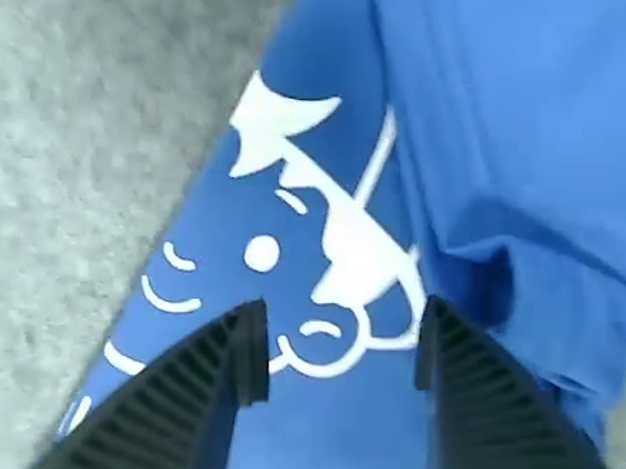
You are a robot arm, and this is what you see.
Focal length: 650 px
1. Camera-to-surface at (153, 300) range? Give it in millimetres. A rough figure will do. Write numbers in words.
One hundred seventy-seven millimetres
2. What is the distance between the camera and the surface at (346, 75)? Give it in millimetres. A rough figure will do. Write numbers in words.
One hundred fifty-one millimetres
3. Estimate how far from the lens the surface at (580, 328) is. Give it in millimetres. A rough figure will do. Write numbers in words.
One hundred sixty-three millimetres
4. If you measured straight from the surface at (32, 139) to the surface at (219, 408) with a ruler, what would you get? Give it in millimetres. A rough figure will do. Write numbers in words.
Ninety-six millimetres
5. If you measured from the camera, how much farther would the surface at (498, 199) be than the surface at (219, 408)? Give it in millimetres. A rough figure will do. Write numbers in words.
Fifty millimetres
